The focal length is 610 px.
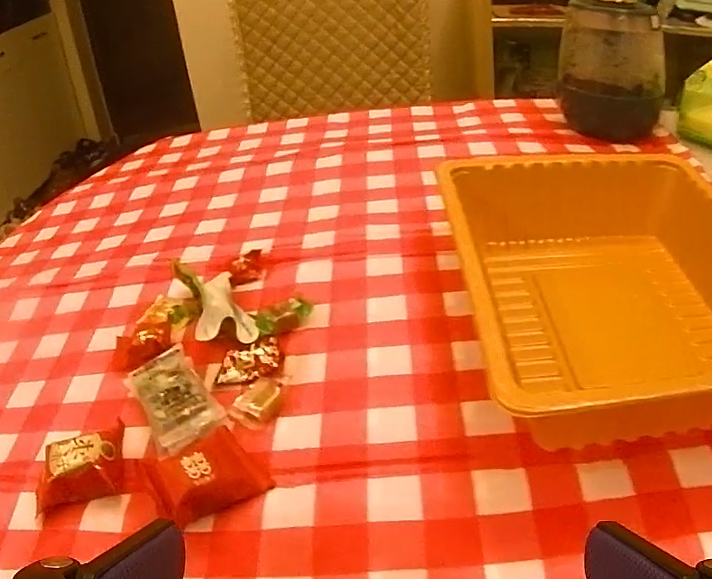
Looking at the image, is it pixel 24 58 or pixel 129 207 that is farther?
pixel 24 58

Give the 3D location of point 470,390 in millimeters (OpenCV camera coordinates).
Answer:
(68, 60, 363)

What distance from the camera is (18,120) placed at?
254.4 centimetres

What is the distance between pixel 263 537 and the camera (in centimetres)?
29.4

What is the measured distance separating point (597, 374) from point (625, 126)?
39.9 cm

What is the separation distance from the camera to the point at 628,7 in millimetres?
591

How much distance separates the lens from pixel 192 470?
306 millimetres

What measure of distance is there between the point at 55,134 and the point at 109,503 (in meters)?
3.047

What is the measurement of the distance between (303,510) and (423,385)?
0.364 ft

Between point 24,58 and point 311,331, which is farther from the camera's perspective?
point 24,58

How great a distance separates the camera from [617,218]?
48.2cm

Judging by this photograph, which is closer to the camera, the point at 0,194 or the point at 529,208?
the point at 529,208

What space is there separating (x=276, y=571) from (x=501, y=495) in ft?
0.392

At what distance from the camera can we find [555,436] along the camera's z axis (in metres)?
0.303

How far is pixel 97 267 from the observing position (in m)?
0.555

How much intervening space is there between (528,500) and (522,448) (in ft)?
0.116

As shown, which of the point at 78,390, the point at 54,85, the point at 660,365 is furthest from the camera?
the point at 54,85

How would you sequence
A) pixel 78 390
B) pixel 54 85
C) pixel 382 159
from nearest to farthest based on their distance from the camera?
1. pixel 78 390
2. pixel 382 159
3. pixel 54 85

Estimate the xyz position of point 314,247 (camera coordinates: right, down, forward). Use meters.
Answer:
(-0.035, -0.035, 0.524)

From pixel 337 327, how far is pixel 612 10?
474mm

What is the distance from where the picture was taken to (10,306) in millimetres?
522

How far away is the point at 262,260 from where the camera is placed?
0.517 m

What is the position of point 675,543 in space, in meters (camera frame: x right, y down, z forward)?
(0.156, 0.119, 0.254)
